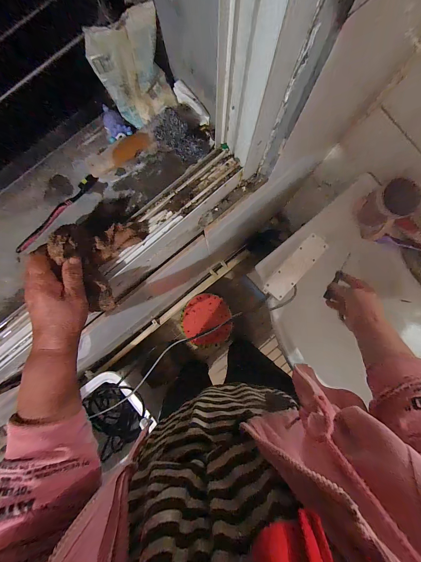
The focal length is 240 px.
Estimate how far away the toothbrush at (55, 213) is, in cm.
39.7
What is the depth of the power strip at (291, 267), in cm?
54.9
